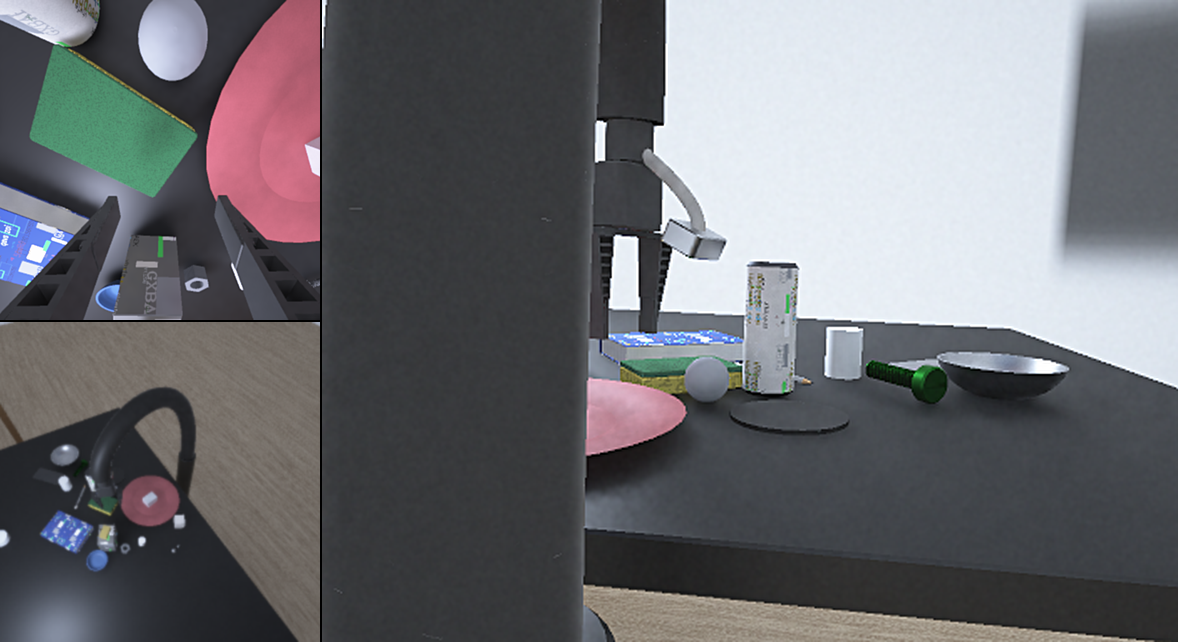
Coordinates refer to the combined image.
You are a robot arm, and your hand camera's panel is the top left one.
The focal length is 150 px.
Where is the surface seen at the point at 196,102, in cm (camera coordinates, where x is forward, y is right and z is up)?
(12.9, 3.3, 5.0)

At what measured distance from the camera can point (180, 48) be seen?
0.262 ft

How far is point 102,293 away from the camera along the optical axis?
0.779ft

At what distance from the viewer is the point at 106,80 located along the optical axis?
0.10 meters

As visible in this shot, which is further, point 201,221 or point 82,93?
point 201,221

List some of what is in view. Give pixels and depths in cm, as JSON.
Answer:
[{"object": "plate", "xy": [293, 108], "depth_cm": 12.3}, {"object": "sponge", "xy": [108, 124], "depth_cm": 11.6}, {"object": "book", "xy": [7, 228], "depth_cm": 16.1}, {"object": "box", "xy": [150, 281], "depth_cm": 15.0}, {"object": "nut", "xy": [196, 275], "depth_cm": 20.9}, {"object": "ball", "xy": [172, 37], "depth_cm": 7.7}]

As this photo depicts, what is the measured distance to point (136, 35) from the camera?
0.11 metres

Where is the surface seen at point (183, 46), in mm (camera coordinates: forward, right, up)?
(80, 14, 60)

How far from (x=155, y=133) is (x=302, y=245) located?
0.866 feet

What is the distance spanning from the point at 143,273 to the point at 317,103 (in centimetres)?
22.8

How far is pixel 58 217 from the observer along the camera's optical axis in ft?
0.56

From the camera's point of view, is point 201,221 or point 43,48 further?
point 201,221

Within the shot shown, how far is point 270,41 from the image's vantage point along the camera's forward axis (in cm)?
9.8

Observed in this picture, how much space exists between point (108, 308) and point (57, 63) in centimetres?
32.9

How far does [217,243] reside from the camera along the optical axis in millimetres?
201

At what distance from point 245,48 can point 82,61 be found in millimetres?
118

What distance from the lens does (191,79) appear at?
0.399ft
